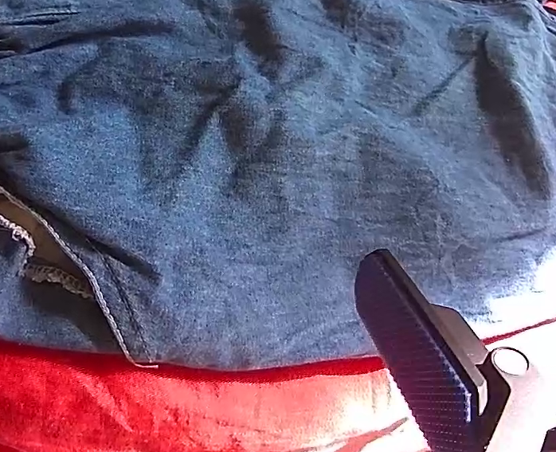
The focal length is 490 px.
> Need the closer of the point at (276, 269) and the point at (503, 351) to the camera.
The point at (503, 351), by the look of it.
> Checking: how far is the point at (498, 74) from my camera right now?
Its depth is about 9.9 inches.
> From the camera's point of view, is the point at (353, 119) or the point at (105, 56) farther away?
The point at (353, 119) is farther.
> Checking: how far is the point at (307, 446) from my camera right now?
I'd say 7.3 inches.
